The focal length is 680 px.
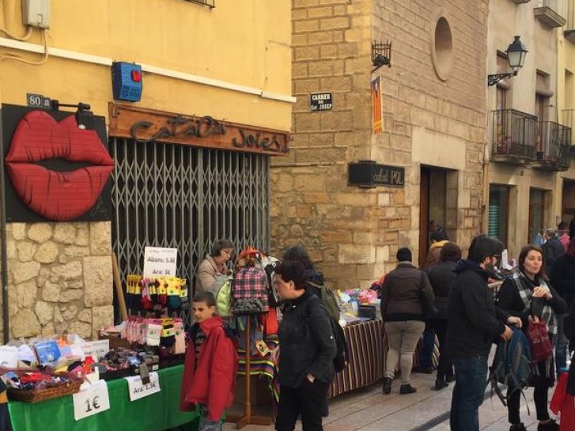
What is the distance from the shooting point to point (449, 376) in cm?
743

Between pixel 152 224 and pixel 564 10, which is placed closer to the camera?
pixel 152 224

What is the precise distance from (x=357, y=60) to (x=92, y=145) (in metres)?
5.08

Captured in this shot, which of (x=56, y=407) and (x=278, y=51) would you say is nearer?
(x=56, y=407)

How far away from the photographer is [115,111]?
663cm

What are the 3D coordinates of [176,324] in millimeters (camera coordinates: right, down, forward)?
(-875, 866, 5478)

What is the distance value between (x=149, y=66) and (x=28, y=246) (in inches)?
85.3

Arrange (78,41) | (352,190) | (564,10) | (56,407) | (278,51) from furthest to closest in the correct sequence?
(564,10), (352,190), (278,51), (78,41), (56,407)

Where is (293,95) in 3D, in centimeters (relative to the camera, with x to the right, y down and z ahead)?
(9, -191, 1084)

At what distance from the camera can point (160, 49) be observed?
23.1 ft

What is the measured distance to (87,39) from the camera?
6.34 m

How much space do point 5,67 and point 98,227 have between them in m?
1.63

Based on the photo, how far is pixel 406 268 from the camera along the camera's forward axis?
7115 millimetres

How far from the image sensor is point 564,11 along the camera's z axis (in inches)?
761

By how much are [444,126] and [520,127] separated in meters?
4.20

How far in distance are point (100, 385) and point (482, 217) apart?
36.9ft

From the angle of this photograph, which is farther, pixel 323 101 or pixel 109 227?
pixel 323 101

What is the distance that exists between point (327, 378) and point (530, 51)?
15.1 meters

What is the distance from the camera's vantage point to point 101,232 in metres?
6.51

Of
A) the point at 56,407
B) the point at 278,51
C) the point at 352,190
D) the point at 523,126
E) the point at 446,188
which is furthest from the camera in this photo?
the point at 523,126

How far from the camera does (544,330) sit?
17.6ft

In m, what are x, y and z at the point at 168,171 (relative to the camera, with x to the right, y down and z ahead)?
(-1.27, -0.48, 7.41)

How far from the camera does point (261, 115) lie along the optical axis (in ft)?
27.7
